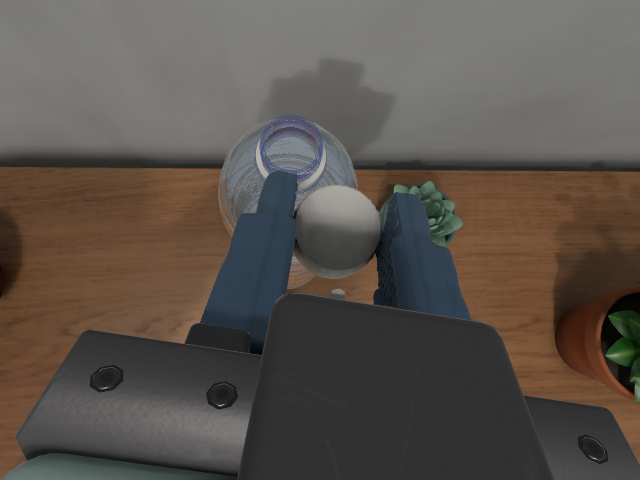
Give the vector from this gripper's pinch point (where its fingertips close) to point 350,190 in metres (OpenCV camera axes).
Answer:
(0.004, -0.009, 0.000)

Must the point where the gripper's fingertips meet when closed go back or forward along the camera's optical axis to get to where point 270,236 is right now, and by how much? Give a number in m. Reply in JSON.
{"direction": "back", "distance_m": 0.042}

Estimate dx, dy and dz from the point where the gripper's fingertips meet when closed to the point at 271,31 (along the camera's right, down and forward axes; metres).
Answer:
(-0.041, -0.138, 0.142)

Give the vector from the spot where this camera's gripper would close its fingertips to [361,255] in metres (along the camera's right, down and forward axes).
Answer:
(0.008, 0.015, -0.005)

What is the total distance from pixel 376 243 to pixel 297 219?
30 millimetres

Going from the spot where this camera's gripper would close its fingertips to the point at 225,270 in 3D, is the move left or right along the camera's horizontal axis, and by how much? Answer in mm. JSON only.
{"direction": "left", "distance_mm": 30}

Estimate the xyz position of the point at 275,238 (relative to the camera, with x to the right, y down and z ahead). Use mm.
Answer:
(-12, 0, 117)

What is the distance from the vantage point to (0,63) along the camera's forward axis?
329 millimetres

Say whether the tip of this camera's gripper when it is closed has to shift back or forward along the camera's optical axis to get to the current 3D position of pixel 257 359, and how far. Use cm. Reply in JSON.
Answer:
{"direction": "back", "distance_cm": 8.5}

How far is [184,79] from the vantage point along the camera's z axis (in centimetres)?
35.6

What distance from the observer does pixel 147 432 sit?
6.0 centimetres

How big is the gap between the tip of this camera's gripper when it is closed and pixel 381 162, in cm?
41.5

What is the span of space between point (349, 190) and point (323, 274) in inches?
1.29

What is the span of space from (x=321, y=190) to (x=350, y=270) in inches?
1.23

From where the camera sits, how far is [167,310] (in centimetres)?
48.7

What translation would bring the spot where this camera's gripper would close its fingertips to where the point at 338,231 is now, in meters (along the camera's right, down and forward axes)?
(0.000, 0.006, -0.004)

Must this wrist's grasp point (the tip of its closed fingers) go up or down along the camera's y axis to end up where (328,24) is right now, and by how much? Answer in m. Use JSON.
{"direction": "up", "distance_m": 0.140}

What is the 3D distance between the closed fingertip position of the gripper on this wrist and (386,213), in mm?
312

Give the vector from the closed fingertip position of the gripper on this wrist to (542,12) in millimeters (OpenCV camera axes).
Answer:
(144, -145, 130)

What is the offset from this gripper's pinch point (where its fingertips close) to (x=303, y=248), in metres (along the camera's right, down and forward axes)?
(-0.013, 0.012, -0.006)
